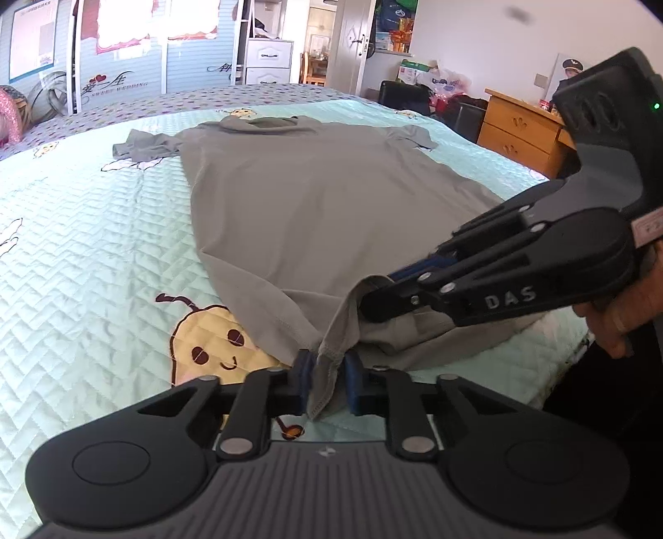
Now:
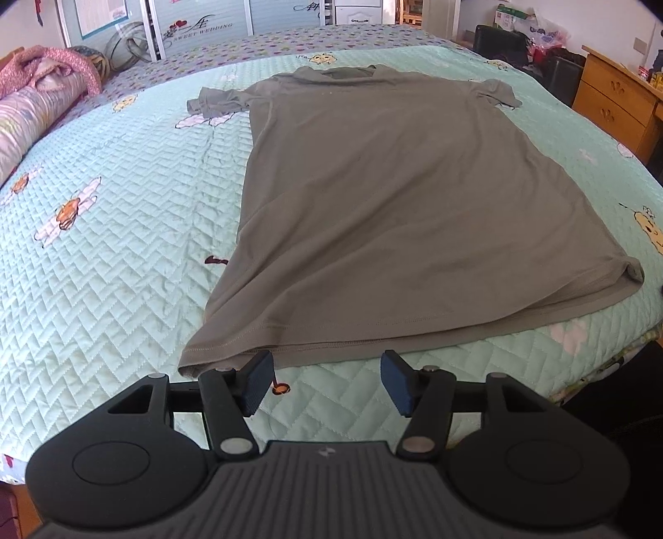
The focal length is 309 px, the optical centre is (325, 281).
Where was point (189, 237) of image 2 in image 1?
[132, 275]
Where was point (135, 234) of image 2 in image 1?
[65, 274]
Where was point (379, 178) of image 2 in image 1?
[330, 210]
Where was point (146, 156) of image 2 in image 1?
[71, 197]
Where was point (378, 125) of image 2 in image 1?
[315, 166]
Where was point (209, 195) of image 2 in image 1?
[148, 233]
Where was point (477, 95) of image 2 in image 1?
[397, 139]
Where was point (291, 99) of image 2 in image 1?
[221, 144]
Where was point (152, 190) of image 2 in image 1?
[80, 229]
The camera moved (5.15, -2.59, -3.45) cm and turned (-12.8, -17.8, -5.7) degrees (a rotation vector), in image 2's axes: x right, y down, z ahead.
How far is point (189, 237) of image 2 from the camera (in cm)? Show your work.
In image 1: (132, 275)
Lens distortion: too large to triangulate
Depth ≈ 27.9 cm
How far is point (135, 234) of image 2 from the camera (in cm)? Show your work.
In image 1: (65, 274)
Lens distortion: too large to triangulate
Depth ≈ 29.0 cm
